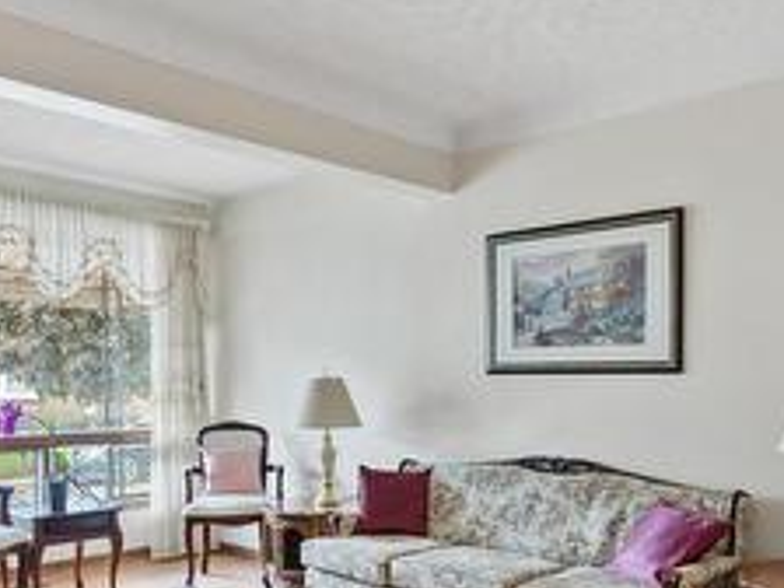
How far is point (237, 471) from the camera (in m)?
5.412
